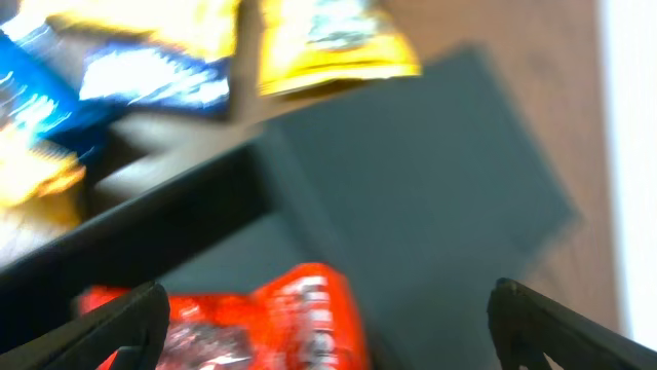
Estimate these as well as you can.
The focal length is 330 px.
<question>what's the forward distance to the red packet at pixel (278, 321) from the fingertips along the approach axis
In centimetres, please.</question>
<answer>Approximately 6.9 cm.</answer>
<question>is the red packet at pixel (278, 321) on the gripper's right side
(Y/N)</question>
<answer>N</answer>
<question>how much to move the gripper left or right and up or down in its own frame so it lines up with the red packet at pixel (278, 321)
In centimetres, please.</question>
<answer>You'd move 2.7 cm to the left and 8.0 cm down.</answer>
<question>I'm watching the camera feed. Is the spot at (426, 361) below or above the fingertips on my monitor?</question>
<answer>In the shot, the spot at (426, 361) is below the fingertips.</answer>
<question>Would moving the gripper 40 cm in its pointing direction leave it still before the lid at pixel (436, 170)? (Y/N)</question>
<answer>N</answer>
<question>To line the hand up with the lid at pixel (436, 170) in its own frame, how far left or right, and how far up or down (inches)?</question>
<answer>In the gripper frame, pointing the fingers straight at the lid at pixel (436, 170) calls for a shift of 3.7 in to the right and 1.4 in down.</answer>
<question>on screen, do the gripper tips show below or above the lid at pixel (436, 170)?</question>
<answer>The gripper tips appear below the lid at pixel (436, 170) in the image.</answer>
